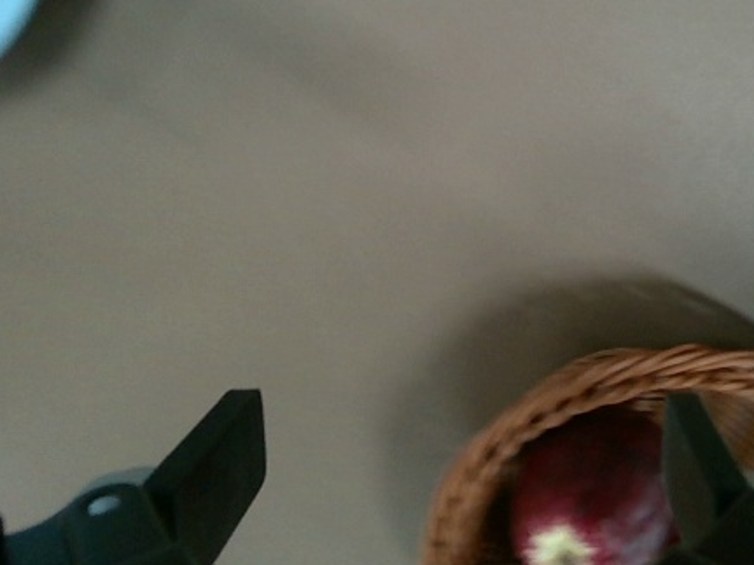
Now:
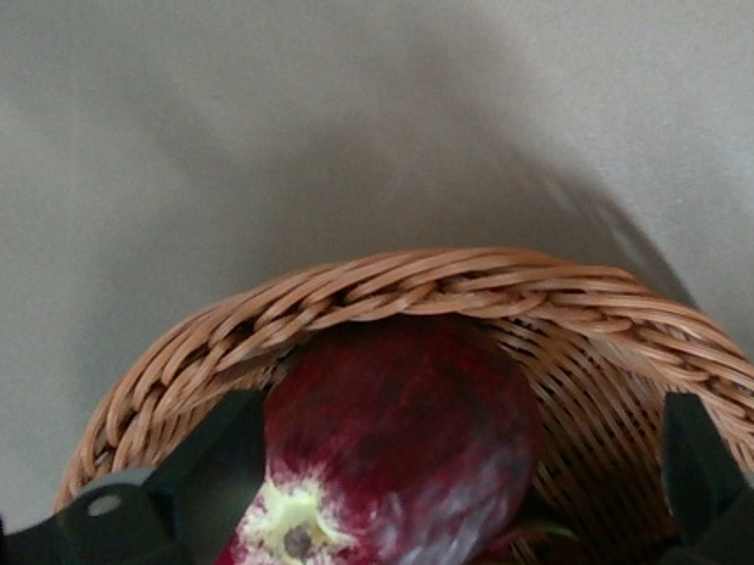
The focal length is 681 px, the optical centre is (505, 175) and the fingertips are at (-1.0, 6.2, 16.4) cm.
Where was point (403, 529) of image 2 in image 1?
[619, 536]
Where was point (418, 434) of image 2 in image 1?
[606, 482]
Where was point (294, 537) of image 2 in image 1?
[563, 558]
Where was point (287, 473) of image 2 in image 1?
[543, 526]
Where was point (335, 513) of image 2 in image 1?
[579, 539]
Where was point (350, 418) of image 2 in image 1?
[567, 484]
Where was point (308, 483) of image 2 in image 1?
[558, 528]
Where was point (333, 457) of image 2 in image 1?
[566, 510]
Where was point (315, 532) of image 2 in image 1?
[573, 552]
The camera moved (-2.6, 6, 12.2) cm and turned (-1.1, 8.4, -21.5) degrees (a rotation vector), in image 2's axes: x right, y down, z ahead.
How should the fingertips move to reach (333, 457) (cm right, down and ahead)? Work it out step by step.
Same point in image 1: (566, 510)
Lens distortion: small, but the shift is too small to rely on once the turn is undone
Depth ≈ 17.1 cm
Right of the camera = (x - centre x) · depth / focal length = (333 - 505) · 17.1 / 681 = -4.3 cm
Down from the camera = (y - centre y) · depth / focal length = (457 - 175) · 17.1 / 681 = 7.1 cm
From the fingertips = (right, down, depth) - fingertips = (-4.3, 7.1, 17.1) - (-1.0, 6.2, 16.4) = (-3.3, 0.9, 0.7) cm
Between the fingers? maybe
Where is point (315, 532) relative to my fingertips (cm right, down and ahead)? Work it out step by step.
Same point in image 1: (573, 552)
Lens distortion: small
Without the rotation = (573, 552) rotated by (1.1, -8.4, 21.5) degrees = (334, 520)
Shift in x = 334 - 315 = 19 px
Pixels from centre = 334 - 505 = -171 px
Depth = (focal length · move right - pixels from centre · move ahead) / shift = (681 · (-2.6) - (-171) · 12.2) / 19 = (-1770.6 - (-2086.2)) / 19 = 315.6 / 19 = 16.6 cm
Right of the camera = (x - centre x) · depth / focal length = (315 - 505) · 16.6 / 681 = -4.6 cm
Down from the camera = (y - centre y) · depth / focal length = (532 - 175) · 16.6 / 681 = 8.7 cm
From the fingertips = (right, down, depth) - fingertips = (-4.6, 8.7, 16.6) - (-1.0, 6.2, 16.4) = (-3.6, 2.5, 0.2) cm
Between the fingers? no
